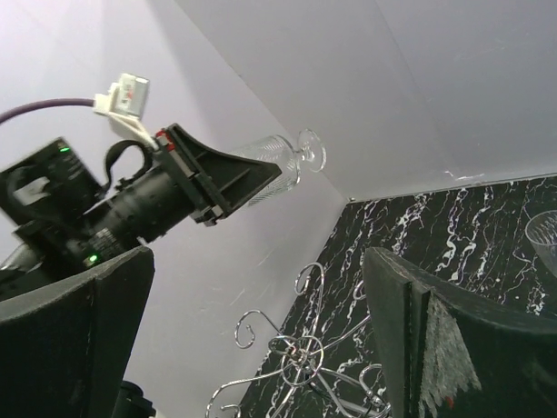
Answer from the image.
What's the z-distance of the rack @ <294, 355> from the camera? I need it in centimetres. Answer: 83.1
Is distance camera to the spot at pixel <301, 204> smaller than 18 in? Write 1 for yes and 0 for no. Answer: 0
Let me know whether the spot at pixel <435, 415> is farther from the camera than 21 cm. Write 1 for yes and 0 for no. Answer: 0
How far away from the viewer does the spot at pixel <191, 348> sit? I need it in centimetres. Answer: 84.1
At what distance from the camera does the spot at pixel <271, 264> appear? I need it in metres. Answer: 0.994
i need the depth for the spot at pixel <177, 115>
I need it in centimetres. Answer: 86.8
